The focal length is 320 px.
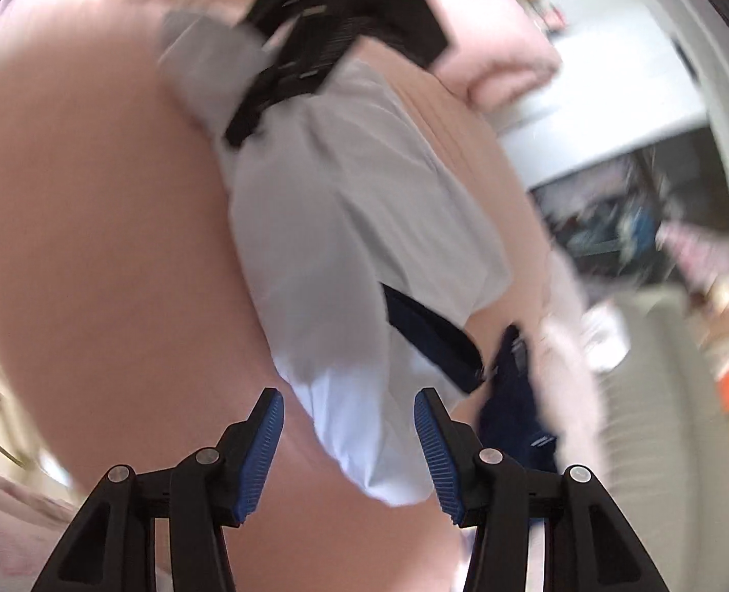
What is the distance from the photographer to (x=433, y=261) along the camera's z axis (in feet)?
1.014

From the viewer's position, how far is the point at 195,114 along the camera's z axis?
0.547 ft

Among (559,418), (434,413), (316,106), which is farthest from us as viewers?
(559,418)

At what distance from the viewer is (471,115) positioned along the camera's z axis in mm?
816

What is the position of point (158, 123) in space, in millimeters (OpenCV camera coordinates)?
(-125, -110, 146)

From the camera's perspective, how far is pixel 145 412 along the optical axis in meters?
0.108

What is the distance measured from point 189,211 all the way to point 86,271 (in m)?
0.066

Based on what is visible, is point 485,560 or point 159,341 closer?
point 485,560

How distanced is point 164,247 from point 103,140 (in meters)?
0.082

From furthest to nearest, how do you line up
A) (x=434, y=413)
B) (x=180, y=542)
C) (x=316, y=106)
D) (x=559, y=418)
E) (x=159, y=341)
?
(x=559, y=418)
(x=316, y=106)
(x=159, y=341)
(x=434, y=413)
(x=180, y=542)

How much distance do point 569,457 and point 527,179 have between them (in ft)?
5.756

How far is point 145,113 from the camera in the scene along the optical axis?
5.53 inches

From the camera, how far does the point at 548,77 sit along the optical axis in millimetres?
710

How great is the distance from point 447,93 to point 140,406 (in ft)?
2.955

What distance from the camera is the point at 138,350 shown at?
0.375 ft

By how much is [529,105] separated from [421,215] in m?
1.810

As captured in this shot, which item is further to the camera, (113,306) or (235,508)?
(113,306)

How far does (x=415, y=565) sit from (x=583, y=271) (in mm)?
2047

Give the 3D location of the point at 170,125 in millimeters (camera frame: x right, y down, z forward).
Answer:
(-119, -109, 152)

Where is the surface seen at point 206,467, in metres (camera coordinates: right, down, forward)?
(-0.040, 0.043, 0.065)

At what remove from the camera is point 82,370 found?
9.2cm

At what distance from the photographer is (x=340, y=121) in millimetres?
271

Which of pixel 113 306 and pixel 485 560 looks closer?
pixel 485 560
